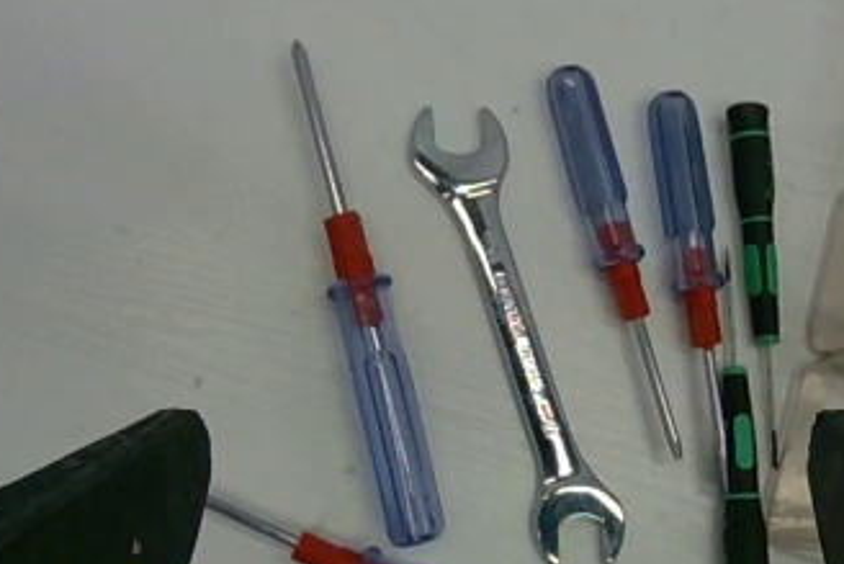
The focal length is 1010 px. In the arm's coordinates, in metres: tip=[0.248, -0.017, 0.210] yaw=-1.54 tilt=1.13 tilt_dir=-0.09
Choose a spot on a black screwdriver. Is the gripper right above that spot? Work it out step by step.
Black screwdriver: pixel (747, 119)
Going straight down, the gripper lands at: (393, 504)
Gap right in the picture ≈ 0.137 m
Gap up in the picture ≈ 0.152 m
Picture right, in the arm's axes = (cos(yaw), sin(yaw)) = (cos(-1.54), sin(-1.54)) = (0.031, -1.000)
Picture up, in the arm's axes = (-sin(yaw), cos(yaw)) = (1.000, 0.031)
Move = gap right × picture right + gap up × picture up = 0.137 × (0.031, -1.000) + 0.152 × (1.000, 0.031) = (0.156, -0.132) m
New position = tip + move = (0.248, -0.017) + (0.156, -0.132) = (0.404, -0.149) m
Distance to move = √(0.156² + (-0.132)²) = 0.204 m
Lined up (within 0.02 m)? 0.204 ≥ 0.02, so no
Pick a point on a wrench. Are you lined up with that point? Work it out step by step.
Wrench: pixel (467, 178)
Going straight down, the gripper lands at: (393, 504)
Gap right in the picture ≈ 0.026 m
Gap up in the picture ≈ 0.122 m
Picture right, in the arm's axes = (cos(yaw), sin(yaw)) = (cos(-1.54), sin(-1.54)) = (0.031, -1.000)
Picture up, in the arm's axes = (-sin(yaw), cos(yaw)) = (1.000, 0.031)
Move = gap right × picture right + gap up × picture up = 0.026 × (0.031, -1.000) + 0.122 × (1.000, 0.031) = (0.123, -0.022) m
New position = tip + move = (0.248, -0.017) + (0.123, -0.022) = (0.371, -0.039) m
Distance to move = √(0.123² + (-0.022)²) = 0.125 m
Lined up (within 0.02 m)? 0.125 ≥ 0.02, so no
